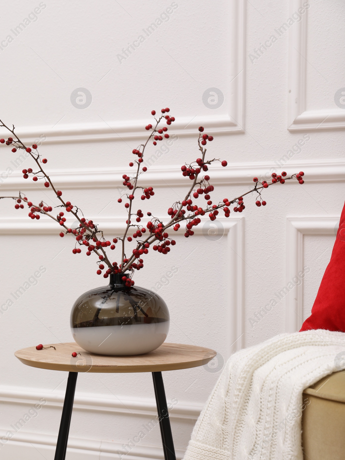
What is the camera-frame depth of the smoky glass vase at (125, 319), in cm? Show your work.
Opposite edges: (70, 314), (169, 314)
Physical size parallel to the image plane ≈ 19.4 cm
Size in the image = 169 - 70 = 99 px
Focal length ≈ 1430 px
Depth = focal length * physical size / size in the image = 1430 * 19.4 / 99 = 280.2 cm
